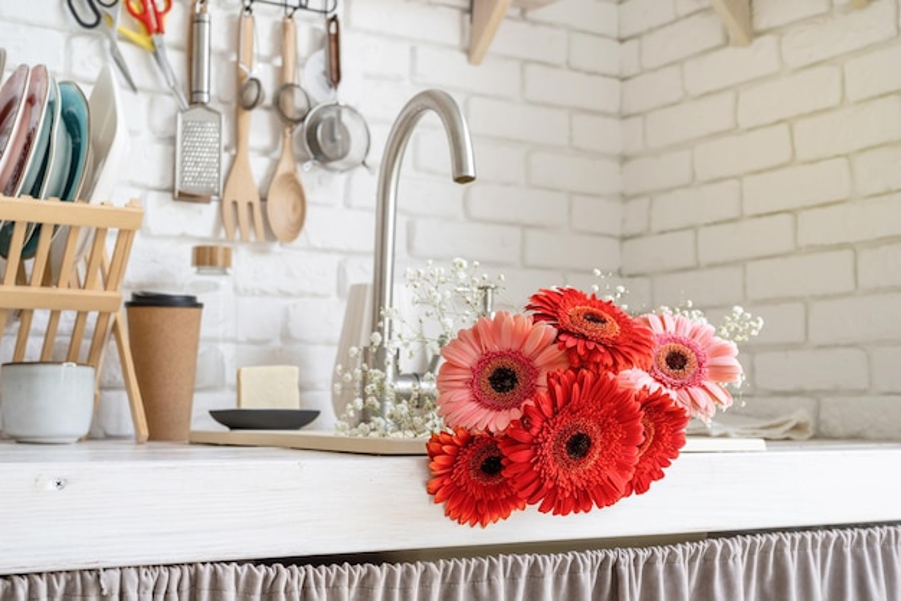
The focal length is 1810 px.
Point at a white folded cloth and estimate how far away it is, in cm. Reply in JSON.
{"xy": [756, 426], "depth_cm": 207.7}
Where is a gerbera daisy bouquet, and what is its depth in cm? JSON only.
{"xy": [573, 401], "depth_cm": 146.6}
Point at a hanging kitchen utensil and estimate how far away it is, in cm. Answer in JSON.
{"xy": [242, 168], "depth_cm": 214.2}
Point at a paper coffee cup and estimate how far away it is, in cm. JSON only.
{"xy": [164, 360], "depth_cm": 196.2}
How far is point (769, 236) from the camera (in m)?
2.231
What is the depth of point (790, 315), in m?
2.193
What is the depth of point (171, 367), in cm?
196.4
